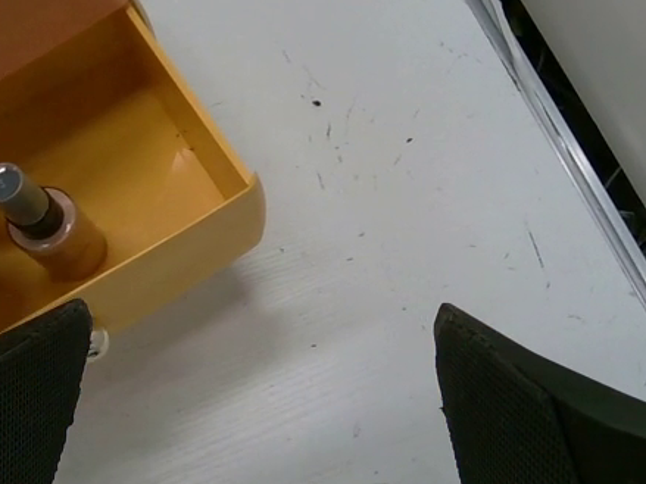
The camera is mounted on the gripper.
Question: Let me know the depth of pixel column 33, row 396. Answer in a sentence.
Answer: From the lens, pixel column 33, row 396 is about 112 millimetres away.

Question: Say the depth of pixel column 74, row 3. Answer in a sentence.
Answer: The range from the camera to pixel column 74, row 3 is 276 millimetres.

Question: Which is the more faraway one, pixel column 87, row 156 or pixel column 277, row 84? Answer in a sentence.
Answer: Of the pair pixel column 87, row 156 and pixel column 277, row 84, the one farther out is pixel column 277, row 84.

